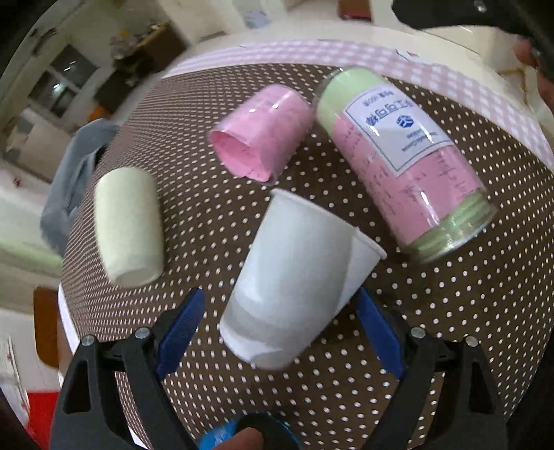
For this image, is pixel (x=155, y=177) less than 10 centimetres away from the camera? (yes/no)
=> No
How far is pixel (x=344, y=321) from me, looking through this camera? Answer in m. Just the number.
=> 0.131
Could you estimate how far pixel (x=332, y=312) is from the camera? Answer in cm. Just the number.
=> 9.6
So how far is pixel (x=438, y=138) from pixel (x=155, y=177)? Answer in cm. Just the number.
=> 29.1
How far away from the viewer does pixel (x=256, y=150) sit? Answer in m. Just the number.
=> 0.133
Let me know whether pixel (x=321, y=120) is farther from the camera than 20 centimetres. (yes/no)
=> No
